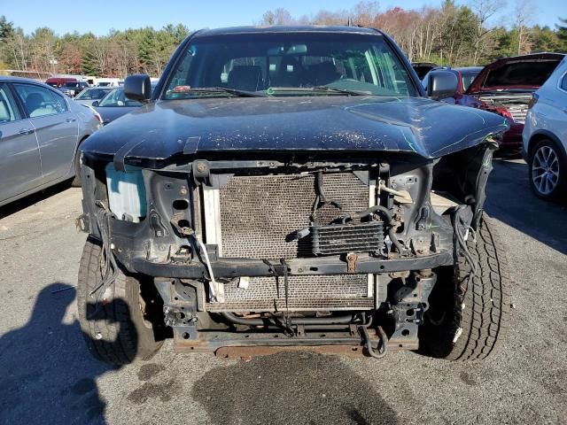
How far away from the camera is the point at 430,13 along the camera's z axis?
49.9 metres

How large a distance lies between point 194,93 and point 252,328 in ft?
5.28

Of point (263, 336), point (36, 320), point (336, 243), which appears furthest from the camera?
point (36, 320)

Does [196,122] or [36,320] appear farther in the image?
[36,320]

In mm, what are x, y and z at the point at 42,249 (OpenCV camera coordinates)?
(-2401, 367, 4730)

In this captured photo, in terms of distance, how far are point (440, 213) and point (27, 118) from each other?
17.4 feet

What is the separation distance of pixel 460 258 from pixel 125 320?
174cm

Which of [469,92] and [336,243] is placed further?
[469,92]

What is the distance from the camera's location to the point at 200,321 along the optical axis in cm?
260

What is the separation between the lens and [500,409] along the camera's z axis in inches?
94.2

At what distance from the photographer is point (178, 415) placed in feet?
7.89

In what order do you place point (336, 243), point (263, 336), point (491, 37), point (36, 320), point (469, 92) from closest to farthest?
point (336, 243)
point (263, 336)
point (36, 320)
point (469, 92)
point (491, 37)

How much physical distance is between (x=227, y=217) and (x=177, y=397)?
1.09m

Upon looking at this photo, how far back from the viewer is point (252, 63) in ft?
11.0

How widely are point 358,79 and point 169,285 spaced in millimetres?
2016

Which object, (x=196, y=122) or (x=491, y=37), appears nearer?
(x=196, y=122)

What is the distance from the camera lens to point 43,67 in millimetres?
64375

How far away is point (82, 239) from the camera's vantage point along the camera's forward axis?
4961mm

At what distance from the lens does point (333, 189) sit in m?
2.13

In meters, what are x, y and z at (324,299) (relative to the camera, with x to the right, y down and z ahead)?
(0.20, 0.43, 2.34)

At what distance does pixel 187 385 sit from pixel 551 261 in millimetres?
3345

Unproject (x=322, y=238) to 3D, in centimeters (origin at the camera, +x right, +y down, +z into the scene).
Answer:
(17, 12, 209)

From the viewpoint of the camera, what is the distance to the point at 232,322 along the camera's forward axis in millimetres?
2617
